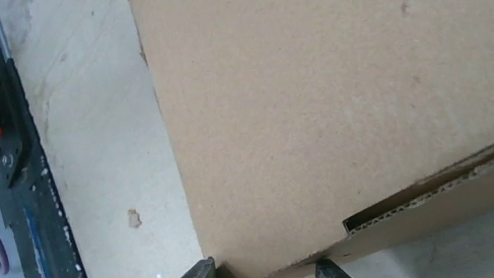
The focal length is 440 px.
Prompt: how far do I still have to push forward to be even with the box at (402, 71)
Report lengths in cm. Answer in a sentence.
Response: In the gripper's forward direction, the gap from the tips to the box at (402, 71) measures 0.6 cm.

Prompt: Should the TCP slide left or right to align with the box at (402, 71)? Answer in a sentence.
Response: For alignment with the box at (402, 71), the direction of travel is right.

